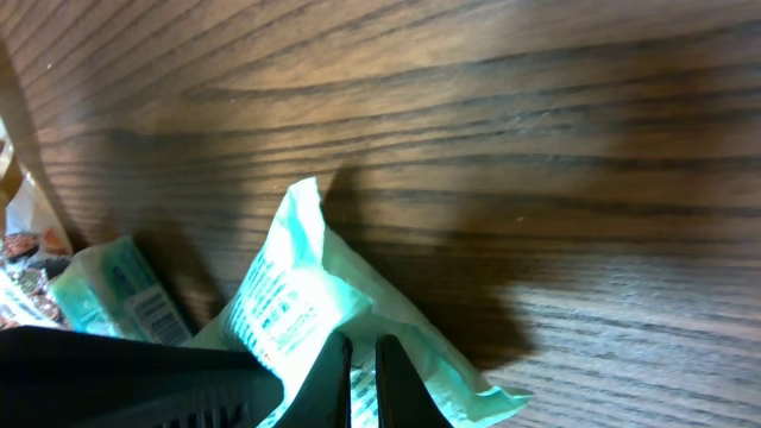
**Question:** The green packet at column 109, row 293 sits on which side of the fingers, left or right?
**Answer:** Left

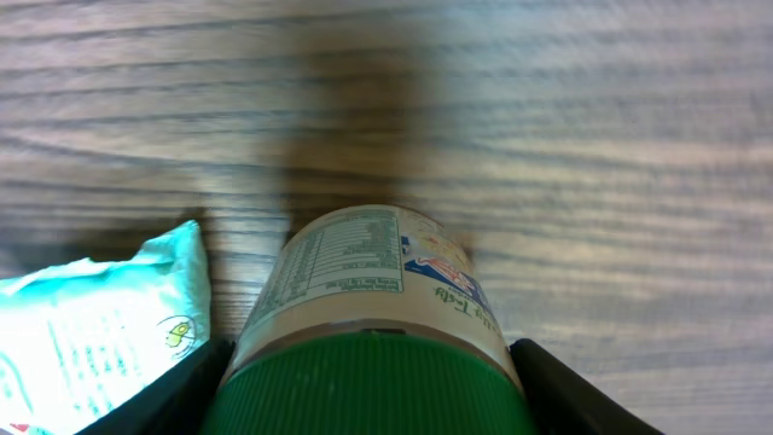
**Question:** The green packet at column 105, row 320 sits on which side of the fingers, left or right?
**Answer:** Left

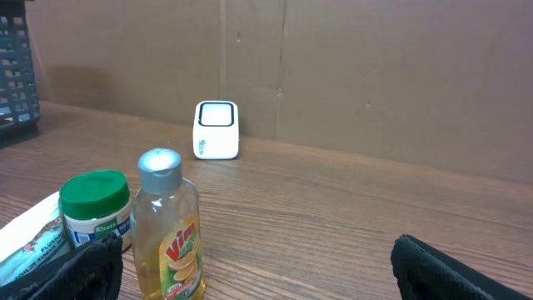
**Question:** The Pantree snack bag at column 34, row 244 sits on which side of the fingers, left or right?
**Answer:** Left

